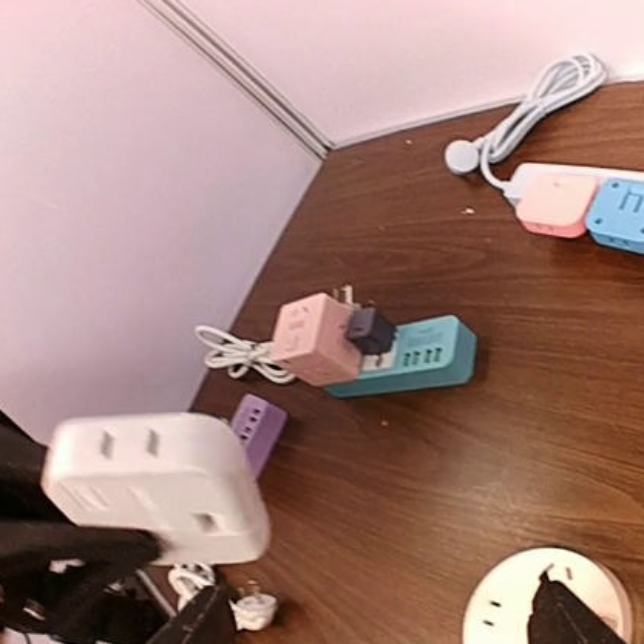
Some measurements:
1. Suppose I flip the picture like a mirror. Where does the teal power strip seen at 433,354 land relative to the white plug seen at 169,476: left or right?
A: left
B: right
A: left
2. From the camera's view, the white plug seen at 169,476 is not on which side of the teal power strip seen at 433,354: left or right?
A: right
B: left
A: right
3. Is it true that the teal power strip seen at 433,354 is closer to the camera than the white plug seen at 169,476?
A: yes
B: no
B: no
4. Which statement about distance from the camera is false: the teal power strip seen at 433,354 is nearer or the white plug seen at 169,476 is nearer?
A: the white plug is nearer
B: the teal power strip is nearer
B: the teal power strip is nearer
